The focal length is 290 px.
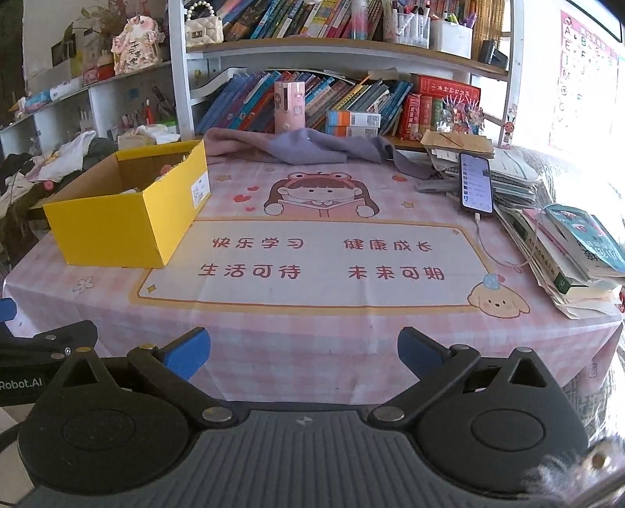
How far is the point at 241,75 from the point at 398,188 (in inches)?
21.92

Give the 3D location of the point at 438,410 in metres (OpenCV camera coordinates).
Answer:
(0.030, 0.034, 0.054)

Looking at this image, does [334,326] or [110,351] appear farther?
[110,351]

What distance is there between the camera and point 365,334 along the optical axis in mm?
296

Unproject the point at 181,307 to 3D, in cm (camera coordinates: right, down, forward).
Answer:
(-14.4, 5.6, 32.2)

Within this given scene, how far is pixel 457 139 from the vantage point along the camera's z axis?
0.604 meters

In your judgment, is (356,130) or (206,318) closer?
(206,318)

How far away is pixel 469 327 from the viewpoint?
0.968ft

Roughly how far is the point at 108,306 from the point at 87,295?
0.178 feet

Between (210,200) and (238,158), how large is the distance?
9.67 inches

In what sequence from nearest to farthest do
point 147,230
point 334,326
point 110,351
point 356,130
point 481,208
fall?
point 334,326 → point 147,230 → point 110,351 → point 481,208 → point 356,130

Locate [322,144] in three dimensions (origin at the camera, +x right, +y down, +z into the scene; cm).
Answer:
(4.7, -28.9, 68.2)

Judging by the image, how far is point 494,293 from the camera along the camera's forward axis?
33.6 centimetres

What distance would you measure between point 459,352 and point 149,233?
0.365 m

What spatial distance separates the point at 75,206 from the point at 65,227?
0.172 ft

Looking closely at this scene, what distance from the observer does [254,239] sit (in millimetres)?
432

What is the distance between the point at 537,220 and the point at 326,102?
629 millimetres

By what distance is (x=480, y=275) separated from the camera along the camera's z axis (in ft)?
1.200

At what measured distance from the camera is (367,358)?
0.990 ft

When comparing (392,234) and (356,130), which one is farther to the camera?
(356,130)

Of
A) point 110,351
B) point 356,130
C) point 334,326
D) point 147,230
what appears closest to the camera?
point 334,326

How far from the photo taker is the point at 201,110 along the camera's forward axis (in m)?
0.786

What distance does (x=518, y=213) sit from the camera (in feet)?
1.446
